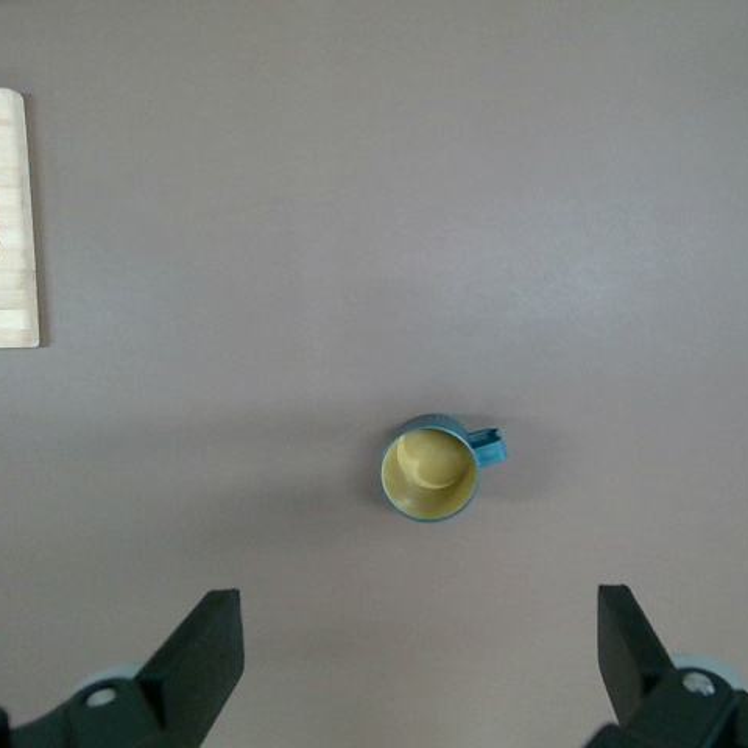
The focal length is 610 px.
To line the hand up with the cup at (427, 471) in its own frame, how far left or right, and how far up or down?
17 mm to the left, 79 mm down.
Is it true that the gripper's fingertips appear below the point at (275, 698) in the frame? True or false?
False.
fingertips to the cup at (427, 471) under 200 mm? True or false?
False.
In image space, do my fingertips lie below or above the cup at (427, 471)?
Below.
